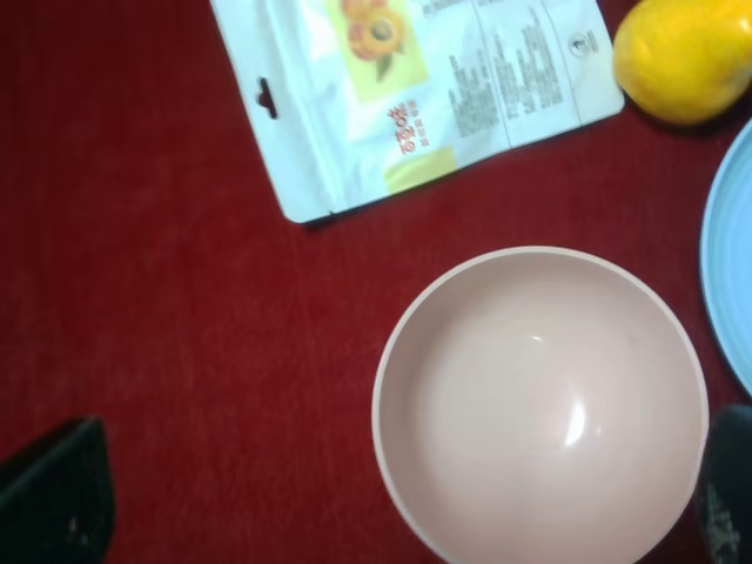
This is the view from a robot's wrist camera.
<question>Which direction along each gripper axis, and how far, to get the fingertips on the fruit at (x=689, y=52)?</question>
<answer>Right 146 mm; up 44 mm; forward 262 mm.</answer>
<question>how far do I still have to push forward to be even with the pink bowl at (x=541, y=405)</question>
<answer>~220 mm.</answer>
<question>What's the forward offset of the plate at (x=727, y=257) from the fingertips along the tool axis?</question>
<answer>~262 mm.</answer>
